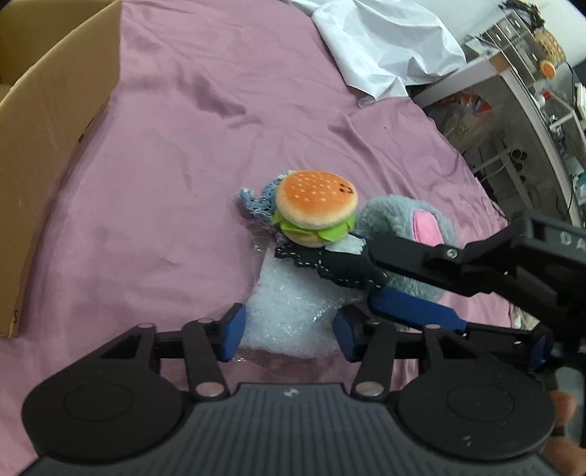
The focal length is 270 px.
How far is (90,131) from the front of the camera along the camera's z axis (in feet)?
0.47

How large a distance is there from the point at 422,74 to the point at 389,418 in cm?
63.7

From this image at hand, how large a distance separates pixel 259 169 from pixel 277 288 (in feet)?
0.32

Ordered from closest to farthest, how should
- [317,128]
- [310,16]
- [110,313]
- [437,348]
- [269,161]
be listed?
[437,348] < [110,313] < [269,161] < [317,128] < [310,16]

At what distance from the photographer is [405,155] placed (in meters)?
0.32

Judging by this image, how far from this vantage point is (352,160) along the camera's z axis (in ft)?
0.84

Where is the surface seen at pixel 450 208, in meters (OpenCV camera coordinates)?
(0.218, -0.048, 0.324)

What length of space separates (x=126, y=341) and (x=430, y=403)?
9.5 centimetres

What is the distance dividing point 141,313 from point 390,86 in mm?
427

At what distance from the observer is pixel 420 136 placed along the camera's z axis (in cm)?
36.3

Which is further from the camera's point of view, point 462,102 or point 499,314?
point 462,102

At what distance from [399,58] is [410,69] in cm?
3.5

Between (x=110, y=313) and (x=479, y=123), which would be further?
(x=479, y=123)

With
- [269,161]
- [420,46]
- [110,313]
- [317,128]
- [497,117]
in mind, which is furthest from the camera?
[497,117]

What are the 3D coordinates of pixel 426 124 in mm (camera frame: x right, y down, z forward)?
(233, -204, 391)

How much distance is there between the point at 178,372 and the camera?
12.6cm

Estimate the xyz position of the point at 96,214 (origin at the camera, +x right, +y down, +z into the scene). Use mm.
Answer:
(-117, -18, 134)

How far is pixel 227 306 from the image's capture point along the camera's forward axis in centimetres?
15.3

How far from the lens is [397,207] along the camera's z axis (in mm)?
163

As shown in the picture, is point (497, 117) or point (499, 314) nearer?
point (499, 314)

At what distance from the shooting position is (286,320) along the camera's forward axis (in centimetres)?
13.6

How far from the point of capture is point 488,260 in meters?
0.08

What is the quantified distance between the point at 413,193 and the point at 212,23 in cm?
32.3
